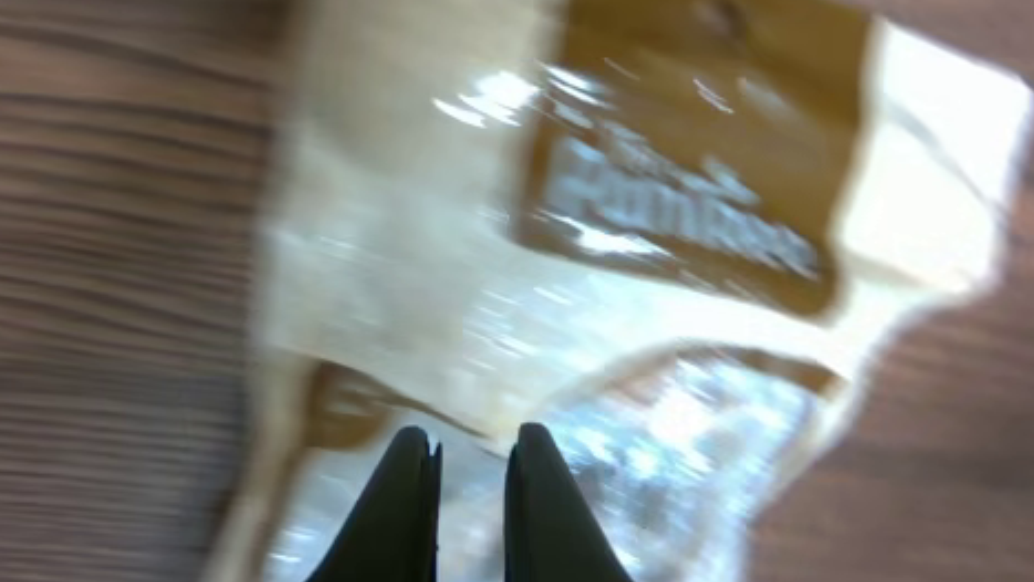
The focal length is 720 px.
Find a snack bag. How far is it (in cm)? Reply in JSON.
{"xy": [647, 175], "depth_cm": 14.9}
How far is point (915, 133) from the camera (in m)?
0.156
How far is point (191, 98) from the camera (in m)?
0.146
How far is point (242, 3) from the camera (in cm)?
14.2
